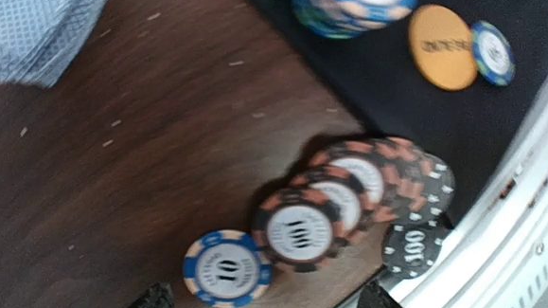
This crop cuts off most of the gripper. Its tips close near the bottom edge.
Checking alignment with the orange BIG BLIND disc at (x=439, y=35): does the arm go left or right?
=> right
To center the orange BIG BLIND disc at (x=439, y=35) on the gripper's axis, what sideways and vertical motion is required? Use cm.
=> 9.5 centimetres to the right, 7.5 centimetres up
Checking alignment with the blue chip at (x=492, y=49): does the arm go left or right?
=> right
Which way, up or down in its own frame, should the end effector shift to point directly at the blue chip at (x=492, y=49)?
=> up
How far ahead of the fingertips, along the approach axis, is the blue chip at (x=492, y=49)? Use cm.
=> 10.2 centimetres
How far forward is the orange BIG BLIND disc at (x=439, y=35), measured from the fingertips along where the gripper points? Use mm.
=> 100 millimetres
